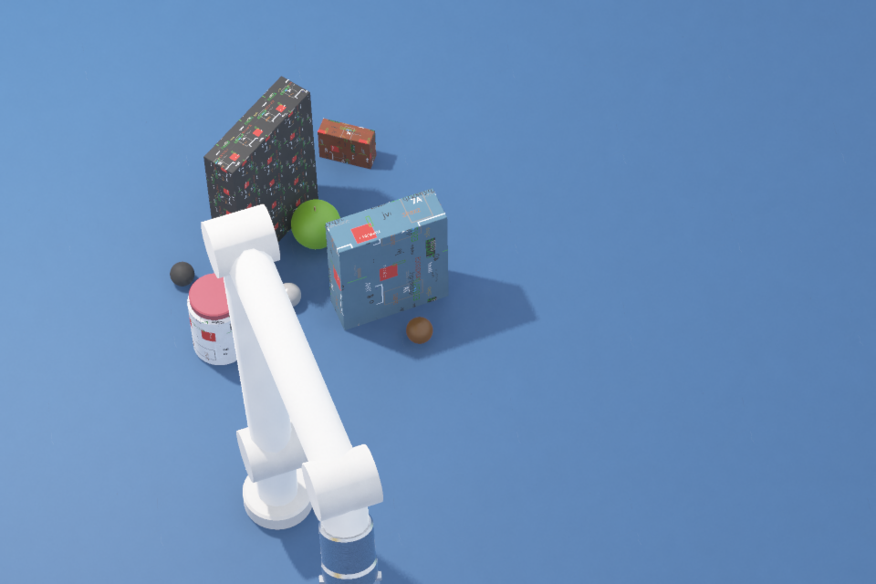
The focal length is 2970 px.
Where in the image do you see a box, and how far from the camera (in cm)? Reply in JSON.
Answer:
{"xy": [266, 158], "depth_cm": 462.8}

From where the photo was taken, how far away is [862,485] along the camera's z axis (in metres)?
4.55

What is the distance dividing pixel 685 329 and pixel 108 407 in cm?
92.1

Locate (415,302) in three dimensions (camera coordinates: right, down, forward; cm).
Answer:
(-3.6, 1.7, 473.6)

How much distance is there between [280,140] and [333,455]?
825 mm

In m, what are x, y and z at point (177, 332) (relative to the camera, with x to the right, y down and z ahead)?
(-0.415, 0.065, 4.725)

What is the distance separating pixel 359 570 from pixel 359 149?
41.00 inches

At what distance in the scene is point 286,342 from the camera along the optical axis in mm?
4007

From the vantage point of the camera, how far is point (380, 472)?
4.57 m

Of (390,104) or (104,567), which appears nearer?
(104,567)

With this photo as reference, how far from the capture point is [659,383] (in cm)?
465.7

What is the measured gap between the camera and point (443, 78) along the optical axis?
5014mm

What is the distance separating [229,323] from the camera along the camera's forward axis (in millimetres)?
4596

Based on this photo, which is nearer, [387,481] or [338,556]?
[338,556]

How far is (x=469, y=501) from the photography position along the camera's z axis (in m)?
4.54

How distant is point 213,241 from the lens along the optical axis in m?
4.04

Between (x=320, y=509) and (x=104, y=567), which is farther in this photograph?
(x=104, y=567)

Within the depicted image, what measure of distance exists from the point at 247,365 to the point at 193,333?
0.42 m

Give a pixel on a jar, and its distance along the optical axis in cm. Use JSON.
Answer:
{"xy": [211, 321], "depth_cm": 458.7}
